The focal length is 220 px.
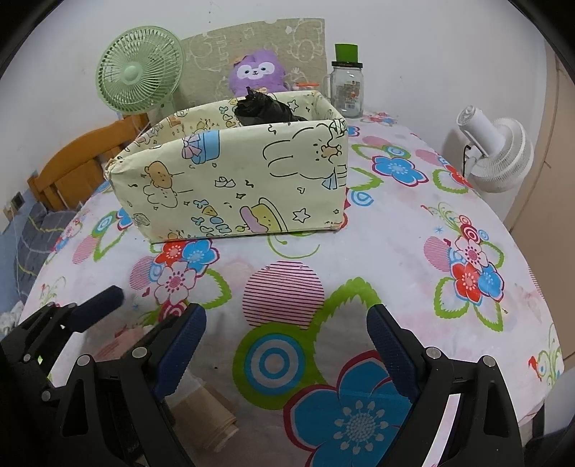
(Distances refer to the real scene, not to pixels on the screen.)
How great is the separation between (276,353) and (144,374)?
85 mm

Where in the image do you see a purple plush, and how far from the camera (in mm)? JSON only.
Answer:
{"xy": [257, 74], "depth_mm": 398}

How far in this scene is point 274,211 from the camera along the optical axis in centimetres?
17.1

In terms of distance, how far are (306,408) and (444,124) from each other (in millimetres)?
856

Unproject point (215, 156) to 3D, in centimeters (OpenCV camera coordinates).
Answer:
(-4.7, -6.0, 13.3)

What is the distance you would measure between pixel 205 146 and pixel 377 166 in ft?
0.756

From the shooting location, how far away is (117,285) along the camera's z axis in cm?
17.2

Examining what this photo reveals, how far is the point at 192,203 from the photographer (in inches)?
6.35

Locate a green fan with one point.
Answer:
(140,74)

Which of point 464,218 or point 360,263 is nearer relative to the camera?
point 360,263

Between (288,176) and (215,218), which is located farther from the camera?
(215,218)

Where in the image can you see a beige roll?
(208, 413)

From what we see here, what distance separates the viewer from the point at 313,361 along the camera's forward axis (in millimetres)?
121

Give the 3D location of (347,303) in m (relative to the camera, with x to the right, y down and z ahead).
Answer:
(0.043, 0.039, 0.146)

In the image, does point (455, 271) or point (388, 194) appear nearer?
point (455, 271)

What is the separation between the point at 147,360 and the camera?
0.064 m

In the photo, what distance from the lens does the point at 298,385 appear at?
0.366 feet

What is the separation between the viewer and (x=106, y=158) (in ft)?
1.900

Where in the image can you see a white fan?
[500,151]

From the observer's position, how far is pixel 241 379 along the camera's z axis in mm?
116

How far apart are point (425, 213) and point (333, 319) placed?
15.4 centimetres
